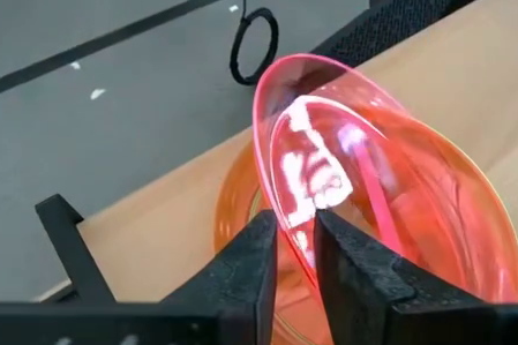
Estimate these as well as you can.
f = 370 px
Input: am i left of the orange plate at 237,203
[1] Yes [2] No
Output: [2] No
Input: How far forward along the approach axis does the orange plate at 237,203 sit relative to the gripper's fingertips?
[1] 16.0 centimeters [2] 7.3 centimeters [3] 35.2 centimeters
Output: [2] 7.3 centimeters
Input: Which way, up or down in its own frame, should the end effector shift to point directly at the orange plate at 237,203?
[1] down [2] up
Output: [1] down
